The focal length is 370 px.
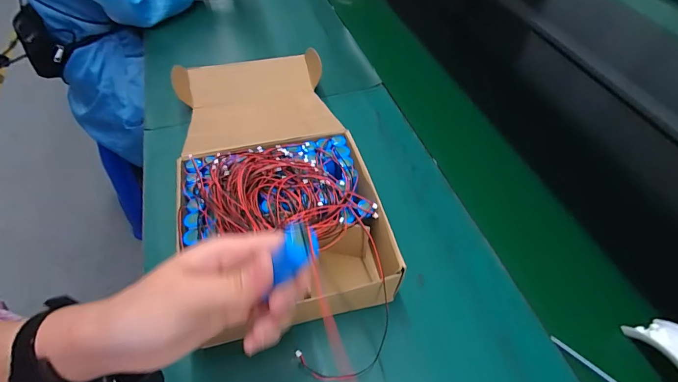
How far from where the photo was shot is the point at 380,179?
0.542m

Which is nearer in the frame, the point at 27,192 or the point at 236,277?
the point at 236,277

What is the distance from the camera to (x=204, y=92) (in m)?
0.598

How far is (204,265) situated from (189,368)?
19.4cm

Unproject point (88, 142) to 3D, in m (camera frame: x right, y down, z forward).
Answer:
(-1.153, -0.222, 1.686)

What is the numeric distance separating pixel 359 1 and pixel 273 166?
2.144 ft

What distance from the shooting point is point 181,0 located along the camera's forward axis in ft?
2.417

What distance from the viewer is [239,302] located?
204 millimetres

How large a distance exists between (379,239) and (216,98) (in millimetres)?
387

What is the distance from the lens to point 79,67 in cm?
82.9

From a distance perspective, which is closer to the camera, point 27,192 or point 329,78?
point 329,78

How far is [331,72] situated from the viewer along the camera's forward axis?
2.114 ft

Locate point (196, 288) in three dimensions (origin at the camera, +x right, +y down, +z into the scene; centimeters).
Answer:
(-7.8, 5.3, 20.1)

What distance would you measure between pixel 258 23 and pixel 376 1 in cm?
28.1

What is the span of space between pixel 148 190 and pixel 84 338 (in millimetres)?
348

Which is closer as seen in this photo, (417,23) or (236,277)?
(236,277)

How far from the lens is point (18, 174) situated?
154.6 centimetres

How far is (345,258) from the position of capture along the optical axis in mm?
426

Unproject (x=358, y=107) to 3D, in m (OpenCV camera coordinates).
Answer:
(0.033, -0.138, 0.607)

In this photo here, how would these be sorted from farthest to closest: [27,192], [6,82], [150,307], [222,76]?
[6,82], [27,192], [222,76], [150,307]

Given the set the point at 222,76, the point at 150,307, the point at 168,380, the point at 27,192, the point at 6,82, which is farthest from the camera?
the point at 6,82

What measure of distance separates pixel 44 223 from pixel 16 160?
0.300m

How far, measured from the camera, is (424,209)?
0.492 m
